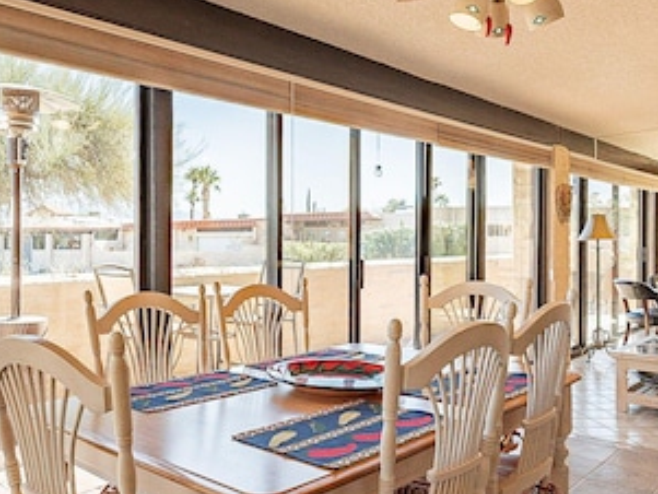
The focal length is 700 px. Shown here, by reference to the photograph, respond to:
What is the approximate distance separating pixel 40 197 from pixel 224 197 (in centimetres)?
99

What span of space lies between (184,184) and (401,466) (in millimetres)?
2005

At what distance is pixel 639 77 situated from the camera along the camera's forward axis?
4863mm

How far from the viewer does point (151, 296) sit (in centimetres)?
241

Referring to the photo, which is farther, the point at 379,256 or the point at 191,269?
the point at 379,256

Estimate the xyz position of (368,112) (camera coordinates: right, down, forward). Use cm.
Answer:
(22, -80, 414)

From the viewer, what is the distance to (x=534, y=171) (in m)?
6.69

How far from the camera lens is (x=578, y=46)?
13.4ft

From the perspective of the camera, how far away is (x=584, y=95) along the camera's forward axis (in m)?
5.45

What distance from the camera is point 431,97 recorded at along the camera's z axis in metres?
4.88

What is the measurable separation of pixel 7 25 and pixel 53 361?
1.62 m

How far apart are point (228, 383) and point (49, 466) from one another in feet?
3.01

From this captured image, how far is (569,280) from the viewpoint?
23.0 ft

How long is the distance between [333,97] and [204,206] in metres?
1.01

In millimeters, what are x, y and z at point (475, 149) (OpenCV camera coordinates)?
(1077, -729, 5305)

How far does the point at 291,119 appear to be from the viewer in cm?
382

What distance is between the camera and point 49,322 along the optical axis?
280 cm

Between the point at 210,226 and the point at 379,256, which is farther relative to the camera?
the point at 379,256

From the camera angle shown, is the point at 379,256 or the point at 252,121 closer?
the point at 252,121

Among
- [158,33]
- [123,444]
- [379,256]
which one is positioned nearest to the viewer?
[123,444]

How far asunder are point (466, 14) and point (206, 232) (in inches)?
67.8

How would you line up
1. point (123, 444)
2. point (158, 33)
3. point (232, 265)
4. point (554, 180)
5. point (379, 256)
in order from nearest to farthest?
point (123, 444), point (158, 33), point (232, 265), point (379, 256), point (554, 180)

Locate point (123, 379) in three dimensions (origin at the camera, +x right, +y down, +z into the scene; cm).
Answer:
(-36, 23, 120)
